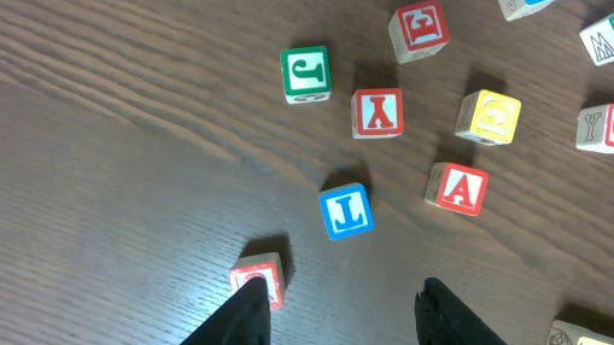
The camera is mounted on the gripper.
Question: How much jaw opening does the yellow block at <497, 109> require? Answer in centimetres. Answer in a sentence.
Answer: To fit around the yellow block at <497, 109>, the fingers should spread 3.0 centimetres.

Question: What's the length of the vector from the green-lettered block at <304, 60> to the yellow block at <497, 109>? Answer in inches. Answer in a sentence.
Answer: Measured in 3D, the distance from the green-lettered block at <304, 60> to the yellow block at <497, 109> is 5.2 inches.

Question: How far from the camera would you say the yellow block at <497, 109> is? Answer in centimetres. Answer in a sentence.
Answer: From where the picture was taken, the yellow block at <497, 109> is about 26.0 centimetres away.

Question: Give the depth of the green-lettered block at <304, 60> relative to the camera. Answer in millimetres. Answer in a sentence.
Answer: The z-distance from the camera to the green-lettered block at <304, 60> is 251 millimetres.

